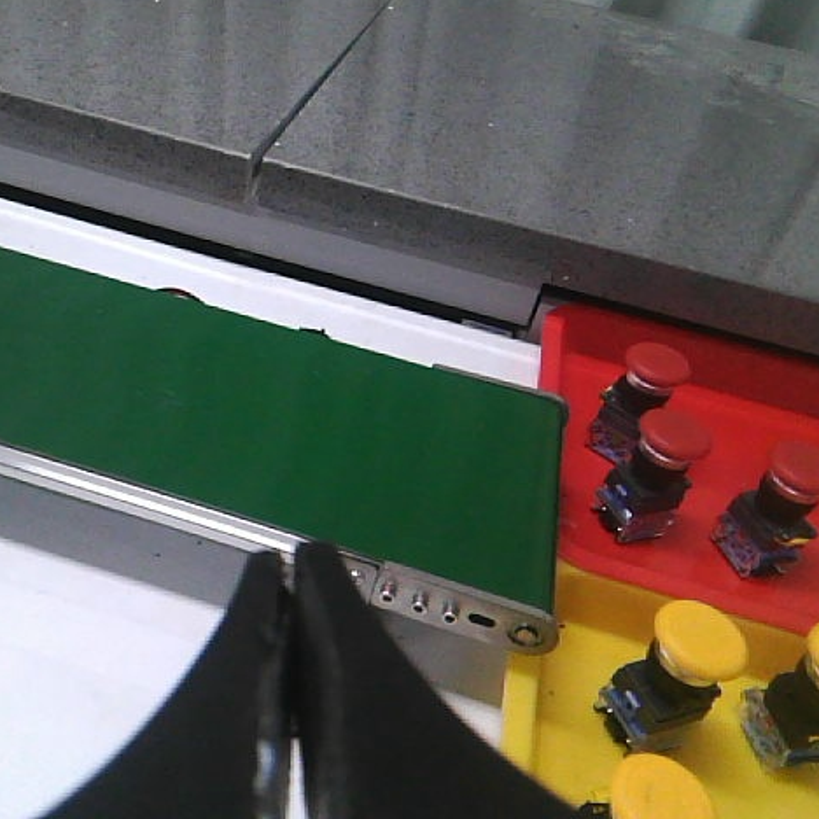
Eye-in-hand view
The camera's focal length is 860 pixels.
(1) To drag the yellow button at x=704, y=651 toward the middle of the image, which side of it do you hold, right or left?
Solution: left
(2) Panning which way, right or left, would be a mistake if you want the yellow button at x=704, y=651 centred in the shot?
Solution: left
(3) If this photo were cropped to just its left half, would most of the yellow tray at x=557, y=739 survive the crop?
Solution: no
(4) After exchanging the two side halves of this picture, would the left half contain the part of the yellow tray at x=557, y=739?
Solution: yes
